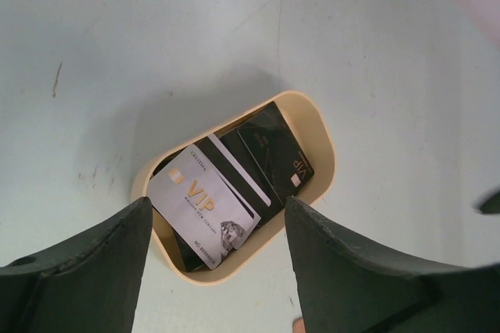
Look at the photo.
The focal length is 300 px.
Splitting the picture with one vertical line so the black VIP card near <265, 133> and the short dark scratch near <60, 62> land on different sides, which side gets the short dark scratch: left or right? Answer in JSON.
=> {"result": "left"}
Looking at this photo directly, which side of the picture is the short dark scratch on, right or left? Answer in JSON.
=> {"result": "left"}
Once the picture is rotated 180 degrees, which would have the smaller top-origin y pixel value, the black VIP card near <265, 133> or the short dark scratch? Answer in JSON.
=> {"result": "the black VIP card"}
